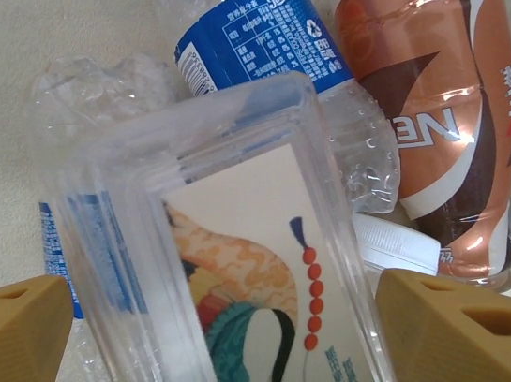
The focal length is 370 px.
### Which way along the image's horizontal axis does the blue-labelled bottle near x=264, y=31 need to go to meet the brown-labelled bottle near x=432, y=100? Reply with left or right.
Right.

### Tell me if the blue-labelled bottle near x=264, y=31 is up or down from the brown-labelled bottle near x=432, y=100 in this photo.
Up.

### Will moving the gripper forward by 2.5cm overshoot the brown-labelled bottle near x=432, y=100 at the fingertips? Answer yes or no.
No.

